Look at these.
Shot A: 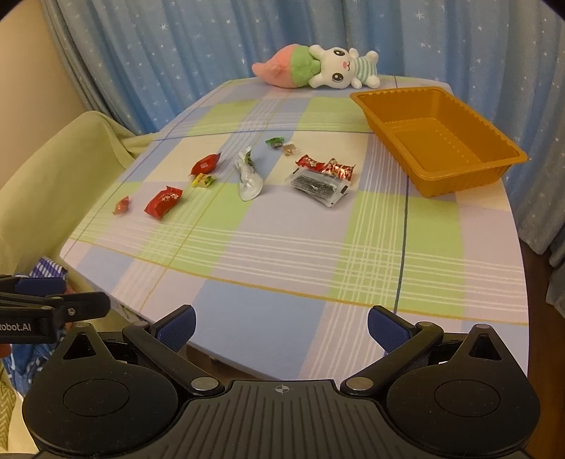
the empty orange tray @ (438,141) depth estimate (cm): 39.6
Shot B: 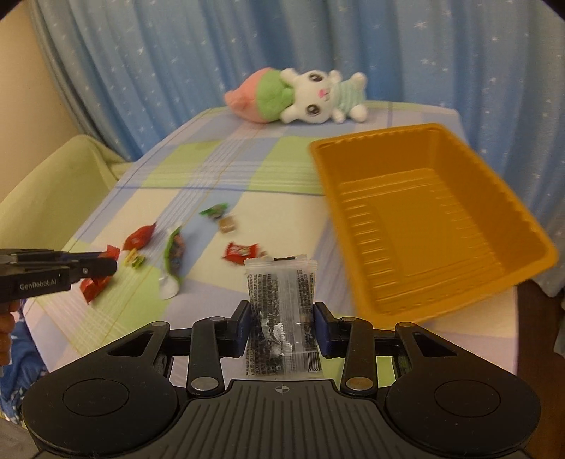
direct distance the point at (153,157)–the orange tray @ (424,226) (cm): 66.1
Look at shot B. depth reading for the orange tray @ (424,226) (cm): 28.9
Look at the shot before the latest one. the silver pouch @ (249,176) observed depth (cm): 39.9
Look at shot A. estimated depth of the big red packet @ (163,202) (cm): 40.3
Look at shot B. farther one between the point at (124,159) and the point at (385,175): point at (124,159)
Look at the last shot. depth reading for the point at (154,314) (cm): 29.6
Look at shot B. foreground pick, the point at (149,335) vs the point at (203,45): point at (149,335)
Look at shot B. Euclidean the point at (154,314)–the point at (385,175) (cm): 37.1
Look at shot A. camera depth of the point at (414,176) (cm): 32.2
